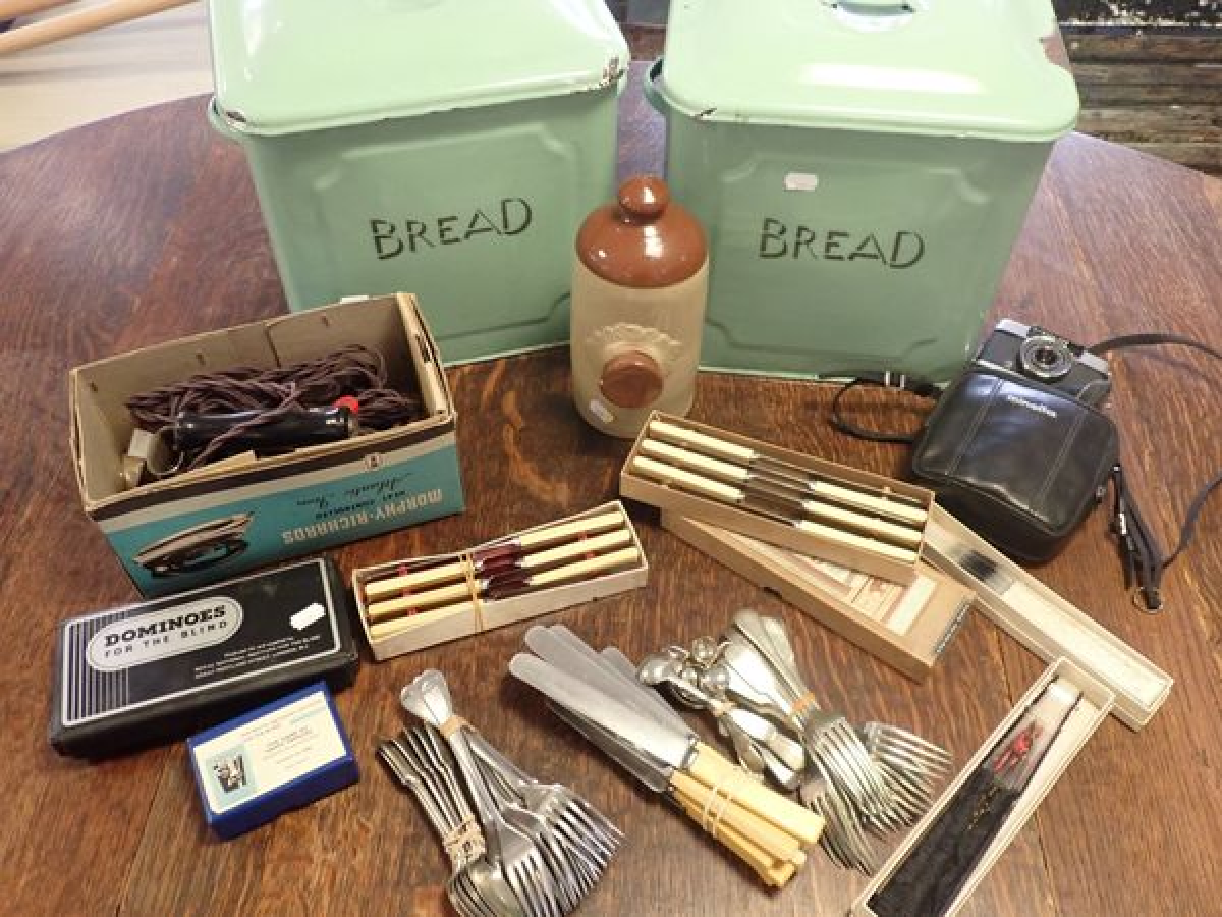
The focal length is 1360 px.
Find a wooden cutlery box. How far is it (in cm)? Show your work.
Position in the image: (770, 522)
Edges: (628, 457), (921, 543)
Span in pixels = √((921 − 628)² + (543 − 457)²) = 305 px
Actual span ≈ 21.8 cm
Depth = focal length × actual span ÷ span in pixels = 1360 × 21.8 ÷ 305 = 97.2 cm
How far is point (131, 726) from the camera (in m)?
0.86
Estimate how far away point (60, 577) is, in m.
0.97
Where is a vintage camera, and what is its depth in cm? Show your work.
Position in the image: (1021, 441)
Edges: (998, 547), (1043, 331)
Span in pixels = √((1043 − 998)² + (547 − 331)²) = 221 px
Actual span ≈ 15.8 cm
Depth = focal length × actual span ÷ span in pixels = 1360 × 15.8 ÷ 221 = 97.2 cm
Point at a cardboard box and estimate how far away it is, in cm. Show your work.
Position in the image: (269, 486)
Edges: (82, 494), (453, 412)
Span in pixels = √((453 − 82)² + (494 − 412)²) = 380 px
Actual span ≈ 26.4 cm
Depth = focal length × actual span ÷ span in pixels = 1360 × 26.4 ÷ 380 = 94.5 cm
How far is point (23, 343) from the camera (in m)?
1.12
